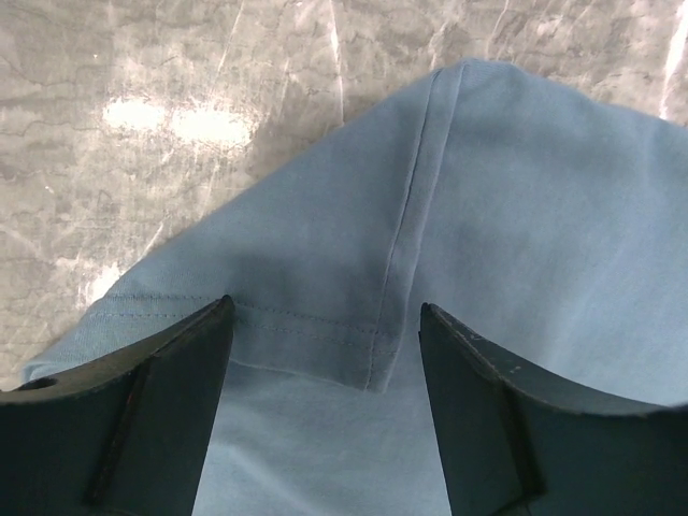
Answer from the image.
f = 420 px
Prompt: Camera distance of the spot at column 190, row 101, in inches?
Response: 5.4 inches from the camera.

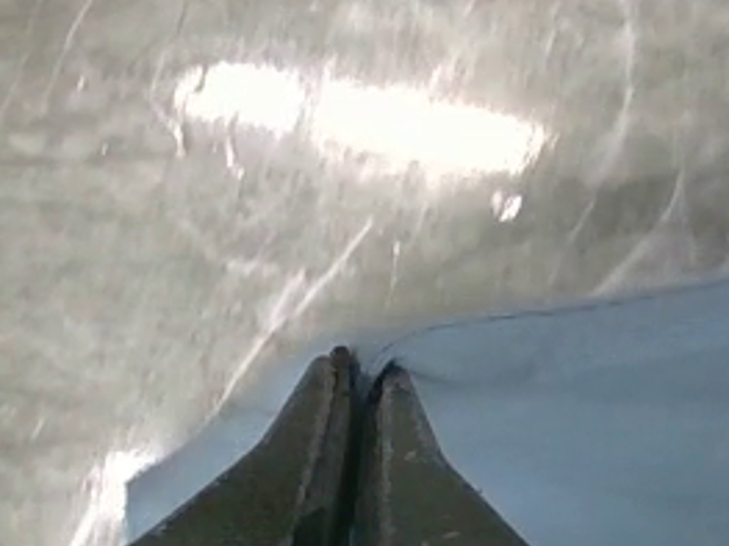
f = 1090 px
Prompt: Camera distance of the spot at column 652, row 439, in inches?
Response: 9.2 inches from the camera.

